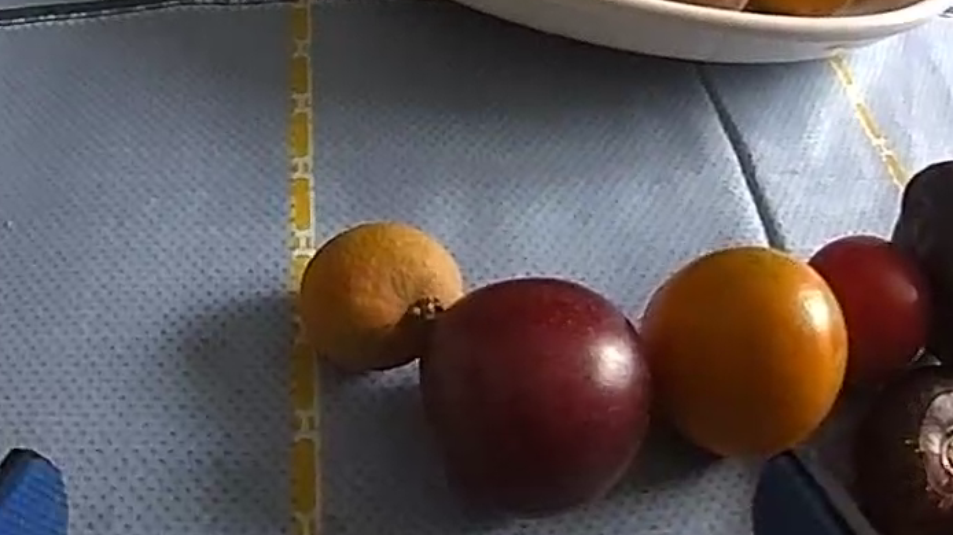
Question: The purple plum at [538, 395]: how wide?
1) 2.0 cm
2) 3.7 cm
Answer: 2) 3.7 cm

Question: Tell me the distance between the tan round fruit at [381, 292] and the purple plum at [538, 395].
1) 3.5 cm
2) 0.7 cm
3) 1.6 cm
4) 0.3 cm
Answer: 1) 3.5 cm

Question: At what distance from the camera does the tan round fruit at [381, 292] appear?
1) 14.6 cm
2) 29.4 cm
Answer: 1) 14.6 cm

